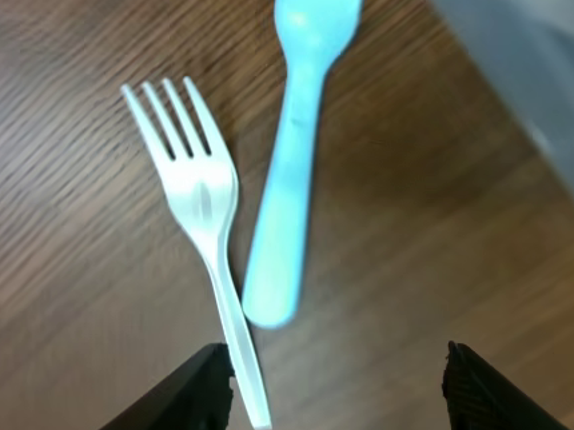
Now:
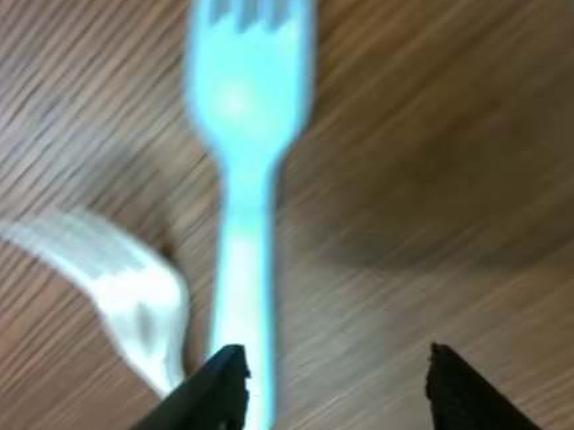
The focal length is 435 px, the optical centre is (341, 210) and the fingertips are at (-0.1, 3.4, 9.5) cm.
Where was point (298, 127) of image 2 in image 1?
[347, 45]
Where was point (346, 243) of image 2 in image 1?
[363, 150]
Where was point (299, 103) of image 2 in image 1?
[351, 24]
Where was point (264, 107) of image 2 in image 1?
[326, 23]
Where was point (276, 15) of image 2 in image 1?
out of view
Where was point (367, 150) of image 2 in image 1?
[386, 72]
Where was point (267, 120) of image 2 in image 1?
[326, 35]
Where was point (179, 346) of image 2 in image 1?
[228, 229]
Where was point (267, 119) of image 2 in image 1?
[326, 34]
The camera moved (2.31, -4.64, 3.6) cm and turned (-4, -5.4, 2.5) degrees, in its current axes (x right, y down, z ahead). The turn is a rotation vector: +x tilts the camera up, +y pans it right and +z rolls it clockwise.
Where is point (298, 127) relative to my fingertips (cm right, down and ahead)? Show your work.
In image 1: (347, 45)
Lens distortion: small
Without the rotation = (347, 45) rotated by (4, 5.4, -2.5) degrees = (381, 7)
Shift in y = 7 - 127 = -120 px
Pixels from centre = 7 - 210 = -203 px
Depth = (focal length * move down - pixels from centre * move ahead) / shift = (435 * (-4.64) - (-203) * 3.6) / (-120) = (-2018.4 - (-730.8)) / (-120) = -1287.6 / (-120) = 10.7 cm
Right of the camera = (x - centre x) * depth / focal length = (298 - 341) * 10.7 / 435 = -1.1 cm
Down from the camera = (y - centre y) * depth / focal length = (127 - 210) * 10.7 / 435 = -2.0 cm
From the fingertips = (right, down, depth) - fingertips = (-1.1, -2.0, 10.7) - (-0.1, 3.4, 9.5) = (-1.0, -5.4, 1.2) cm
Between the fingers? no
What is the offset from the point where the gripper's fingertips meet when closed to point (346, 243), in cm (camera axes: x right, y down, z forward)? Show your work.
In image 1: (363, 150)
Lens distortion: small
Without the rotation = (363, 150) rotated by (4, 5.4, -2.5) degrees = (402, 116)
Shift in y = 116 - 243 = -127 px
Pixels from centre = 116 - 210 = -94 px
Depth = (focal length * move down - pixels from centre * move ahead) / shift = (435 * (-4.64) - (-94) * 3.6) / (-127) = (-2018.4 - (-338.4)) / (-127) = -1680 / (-127) = 13.2 cm
Right of the camera = (x - centre x) * depth / focal length = (346 - 341) * 13.2 / 435 = 0.2 cm
Down from the camera = (y - centre y) * depth / focal length = (243 - 210) * 13.2 / 435 = 1.0 cm
From the fingertips = (right, down, depth) - fingertips = (0.2, 1.0, 13.2) - (-0.1, 3.4, 9.5) = (0.3, -2.4, 3.7) cm
Between the fingers? no
